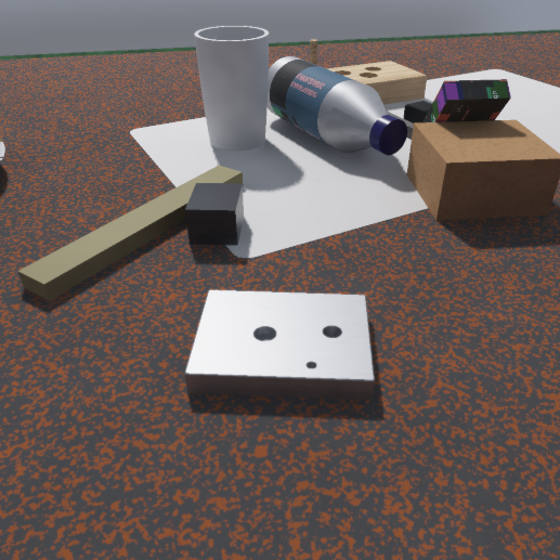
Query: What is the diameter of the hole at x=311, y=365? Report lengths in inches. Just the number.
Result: 0.2
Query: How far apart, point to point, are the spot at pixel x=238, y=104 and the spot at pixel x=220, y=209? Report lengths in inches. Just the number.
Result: 6.5
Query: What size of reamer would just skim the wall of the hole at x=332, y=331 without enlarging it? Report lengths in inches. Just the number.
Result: 0.4
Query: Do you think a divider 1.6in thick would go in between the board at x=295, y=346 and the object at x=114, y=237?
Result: yes
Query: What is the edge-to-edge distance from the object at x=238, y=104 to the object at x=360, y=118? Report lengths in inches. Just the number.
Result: 0.7
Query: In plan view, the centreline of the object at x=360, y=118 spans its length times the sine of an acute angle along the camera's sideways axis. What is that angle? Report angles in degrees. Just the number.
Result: 30
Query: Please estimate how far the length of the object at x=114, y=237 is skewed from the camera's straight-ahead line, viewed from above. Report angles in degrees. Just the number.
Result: 34
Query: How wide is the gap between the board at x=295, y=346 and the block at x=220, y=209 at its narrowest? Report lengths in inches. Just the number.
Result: 2.7
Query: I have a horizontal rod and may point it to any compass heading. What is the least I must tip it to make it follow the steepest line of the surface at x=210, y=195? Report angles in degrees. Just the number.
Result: 0
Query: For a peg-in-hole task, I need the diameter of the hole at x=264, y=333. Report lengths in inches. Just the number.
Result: 0.5
